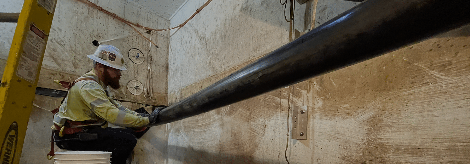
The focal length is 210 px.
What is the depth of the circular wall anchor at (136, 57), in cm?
293.2
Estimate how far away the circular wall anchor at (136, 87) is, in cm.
284.2
